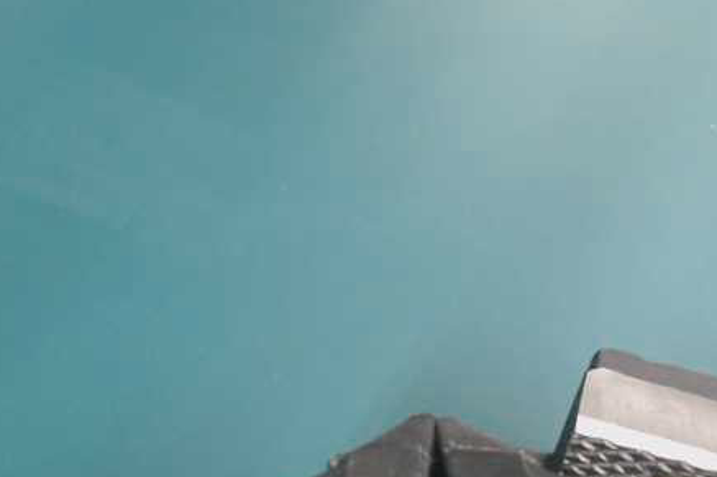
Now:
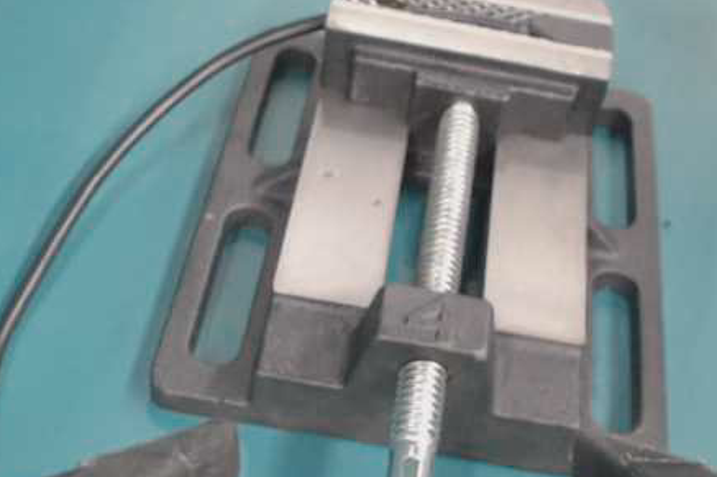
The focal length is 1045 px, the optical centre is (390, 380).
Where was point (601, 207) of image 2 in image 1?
out of view
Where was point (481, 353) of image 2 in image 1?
out of view
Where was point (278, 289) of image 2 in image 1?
out of view
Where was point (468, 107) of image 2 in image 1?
out of view
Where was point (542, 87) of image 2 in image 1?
out of view
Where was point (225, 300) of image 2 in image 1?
out of view
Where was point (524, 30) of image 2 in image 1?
out of view
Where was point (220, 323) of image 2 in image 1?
out of view
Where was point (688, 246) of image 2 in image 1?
out of view
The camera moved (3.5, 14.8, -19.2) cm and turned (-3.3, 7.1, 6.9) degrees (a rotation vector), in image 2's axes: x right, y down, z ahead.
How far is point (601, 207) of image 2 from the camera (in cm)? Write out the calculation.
Same point in image 1: out of view, so can't triangulate
Depth ≈ 41.4 cm
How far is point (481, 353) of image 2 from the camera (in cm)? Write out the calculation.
Same point in image 1: out of view, so can't triangulate
Depth ≈ 29.5 cm
